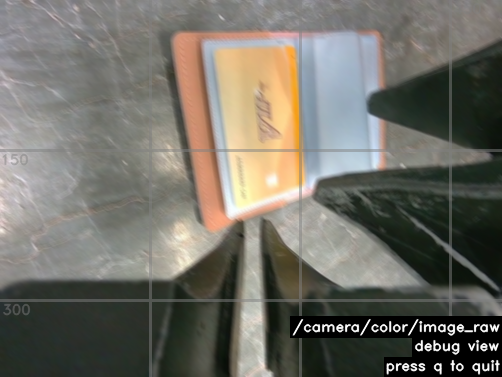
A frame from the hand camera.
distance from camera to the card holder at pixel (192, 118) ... 158 millimetres
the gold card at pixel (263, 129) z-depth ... 177 millimetres
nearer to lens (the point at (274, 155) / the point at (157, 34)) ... the point at (157, 34)
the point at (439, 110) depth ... 179 millimetres
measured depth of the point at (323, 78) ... 196 millimetres
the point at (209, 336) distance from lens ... 52 millimetres
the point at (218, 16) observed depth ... 163 millimetres
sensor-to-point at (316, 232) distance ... 232 millimetres
